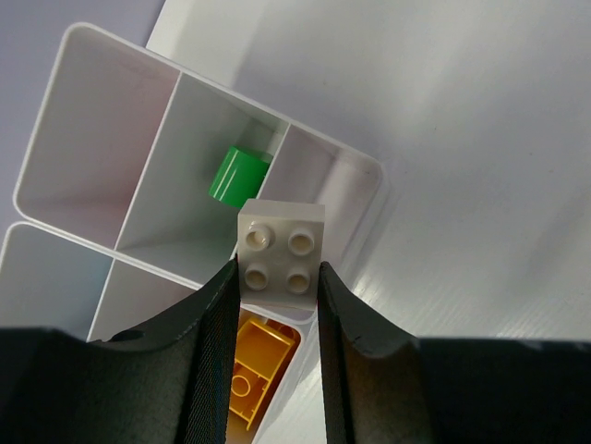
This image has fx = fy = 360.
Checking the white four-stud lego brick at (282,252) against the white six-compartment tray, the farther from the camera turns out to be the white six-compartment tray.
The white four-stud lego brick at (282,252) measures 3.2 cm across.
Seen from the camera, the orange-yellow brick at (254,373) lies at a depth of 21.4 cm.
